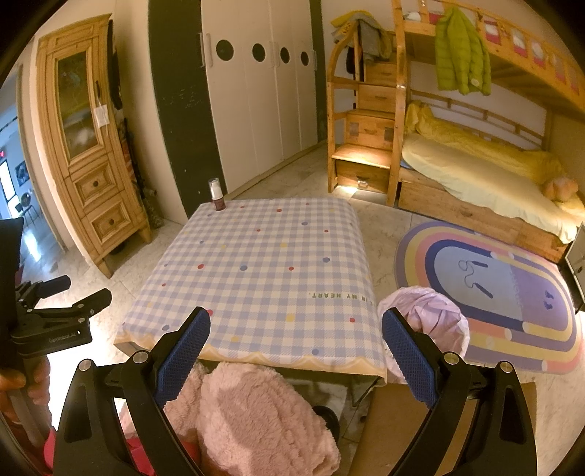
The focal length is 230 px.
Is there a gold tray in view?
No.
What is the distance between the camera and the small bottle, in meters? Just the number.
0.59
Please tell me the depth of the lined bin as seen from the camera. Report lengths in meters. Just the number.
0.52
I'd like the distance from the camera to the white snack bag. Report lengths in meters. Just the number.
Not visible.
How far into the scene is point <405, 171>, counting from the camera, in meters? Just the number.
1.20
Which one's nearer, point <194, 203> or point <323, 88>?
point <194, 203>
